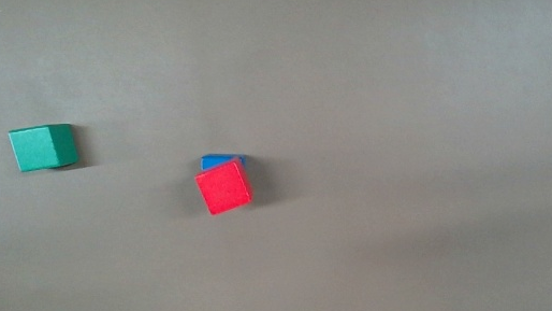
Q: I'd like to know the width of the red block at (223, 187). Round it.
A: 2 inches
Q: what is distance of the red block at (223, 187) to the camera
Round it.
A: 18 inches
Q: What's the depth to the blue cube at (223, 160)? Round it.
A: 20 inches
